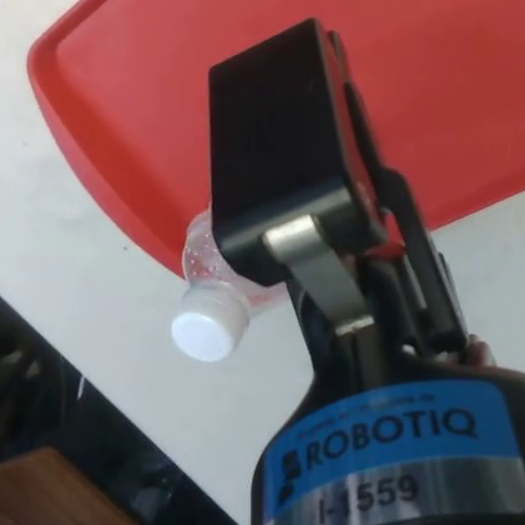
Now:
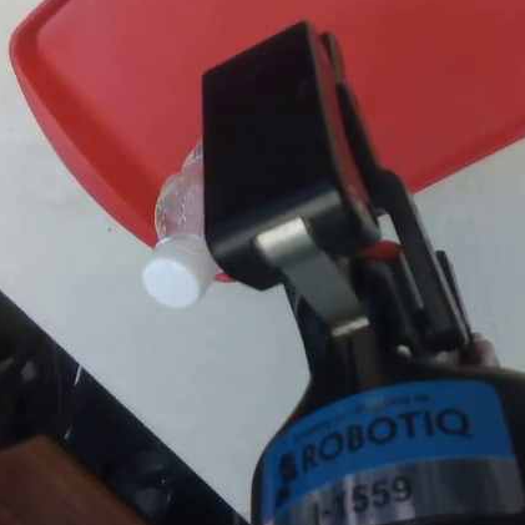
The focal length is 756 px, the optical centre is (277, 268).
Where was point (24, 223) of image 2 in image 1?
[36, 239]
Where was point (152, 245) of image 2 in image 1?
[170, 267]
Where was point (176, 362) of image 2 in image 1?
[189, 383]
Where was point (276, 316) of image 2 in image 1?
[295, 341]
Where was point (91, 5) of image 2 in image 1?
[114, 21]
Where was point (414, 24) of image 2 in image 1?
[457, 51]
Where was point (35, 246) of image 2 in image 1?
[47, 262]
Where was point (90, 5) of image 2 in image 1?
[113, 21]
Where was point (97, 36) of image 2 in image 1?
[120, 53]
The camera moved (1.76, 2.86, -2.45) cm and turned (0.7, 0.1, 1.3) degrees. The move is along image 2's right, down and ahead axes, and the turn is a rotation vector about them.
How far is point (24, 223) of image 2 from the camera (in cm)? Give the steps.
In image 1: (36, 239)
Lens distortion: small
With the camera's turn undone = (36, 239) rotated by (-0.7, -0.1, -1.3) degrees = (34, 254)
Disparity in y = 254 - 223 = 31 px
Pixels from centre = 254 - 268 = -14 px
Depth = (focal length · move down - pixels from centre · move ahead) / disparity = (756 · 2.86 - (-14) · (-2.45)) / 31 = (2162.16 - 34.3) / 31 = 2127.86 / 31 = 68.6 cm
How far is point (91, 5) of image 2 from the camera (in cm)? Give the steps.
In image 1: (114, 21)
Lens distortion: small
With the camera's turn undone = (114, 21) rotated by (-0.7, -0.1, -1.3) degrees = (108, 35)
Disparity in y = 35 - 5 = 30 px
Pixels from centre = 35 - 268 = -233 px
Depth = (focal length · move down - pixels from centre · move ahead) / disparity = (756 · 2.86 - (-233) · (-2.45)) / 30 = (2162.16 - 570.85) / 30 = 1591.31 / 30 = 53.0 cm
